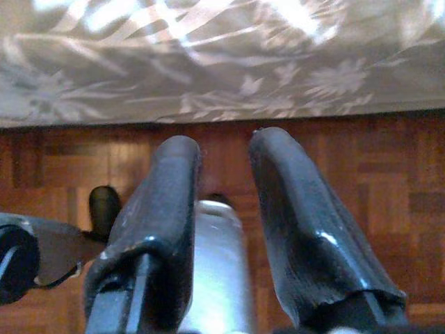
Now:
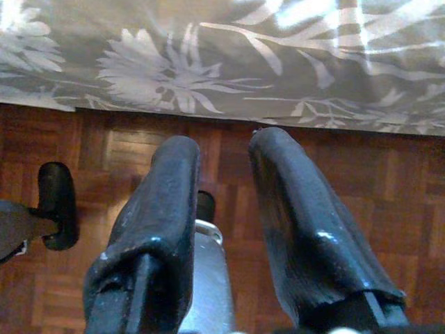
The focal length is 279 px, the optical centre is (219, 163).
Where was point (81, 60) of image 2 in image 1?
out of view
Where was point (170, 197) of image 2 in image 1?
on the gripper
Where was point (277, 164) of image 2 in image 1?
on the gripper
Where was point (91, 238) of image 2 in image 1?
hidden
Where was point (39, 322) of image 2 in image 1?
out of view
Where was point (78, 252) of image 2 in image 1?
hidden
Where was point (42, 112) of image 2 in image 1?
out of view
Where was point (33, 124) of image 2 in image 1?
out of view
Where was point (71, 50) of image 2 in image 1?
out of view
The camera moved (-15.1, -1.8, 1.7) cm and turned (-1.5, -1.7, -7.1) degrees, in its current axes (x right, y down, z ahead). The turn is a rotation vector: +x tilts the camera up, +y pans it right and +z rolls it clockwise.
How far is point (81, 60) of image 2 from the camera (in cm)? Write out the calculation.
Match in image 1: out of view, so can't triangulate
Depth by eye ≈ 34.8 cm
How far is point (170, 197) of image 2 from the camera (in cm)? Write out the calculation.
Match in image 1: it moves with the camera, so can't triangulate
Depth by eye ≈ 6.2 cm
